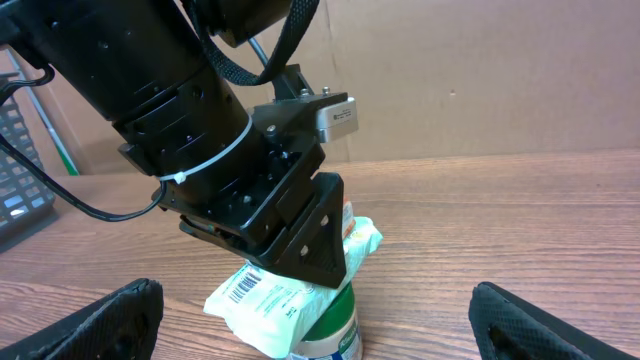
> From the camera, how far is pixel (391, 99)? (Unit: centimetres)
57.3 centimetres
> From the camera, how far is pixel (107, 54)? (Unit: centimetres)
11.8 centimetres
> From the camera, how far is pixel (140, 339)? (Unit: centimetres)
8.5 centimetres
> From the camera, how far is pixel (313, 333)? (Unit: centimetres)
22.3 centimetres
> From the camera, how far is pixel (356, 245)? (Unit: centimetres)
23.9 centimetres
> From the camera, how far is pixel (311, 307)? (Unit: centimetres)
19.7 centimetres
